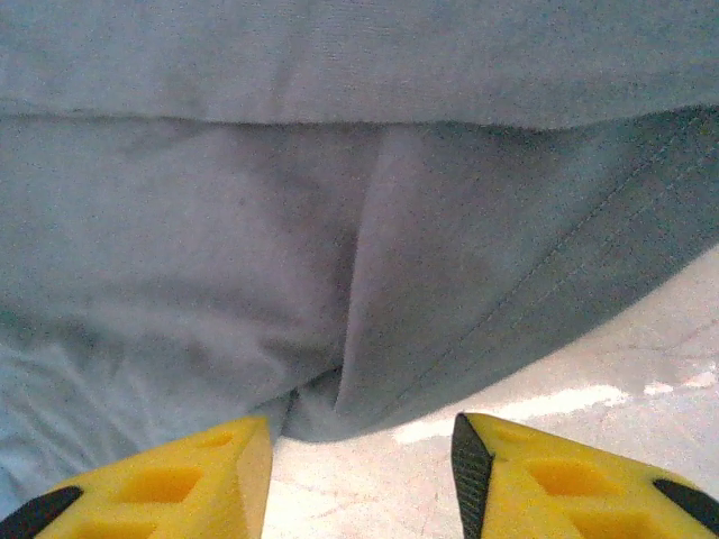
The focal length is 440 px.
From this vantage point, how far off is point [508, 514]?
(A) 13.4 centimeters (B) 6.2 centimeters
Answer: (B)
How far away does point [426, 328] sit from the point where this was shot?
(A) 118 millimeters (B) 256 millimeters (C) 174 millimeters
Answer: (A)
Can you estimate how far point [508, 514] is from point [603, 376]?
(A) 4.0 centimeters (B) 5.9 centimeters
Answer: (B)
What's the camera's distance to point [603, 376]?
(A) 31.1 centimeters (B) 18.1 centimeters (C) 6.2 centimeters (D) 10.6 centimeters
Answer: (D)
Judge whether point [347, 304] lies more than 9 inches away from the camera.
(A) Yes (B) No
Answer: (B)
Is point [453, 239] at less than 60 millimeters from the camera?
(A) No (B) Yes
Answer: (A)
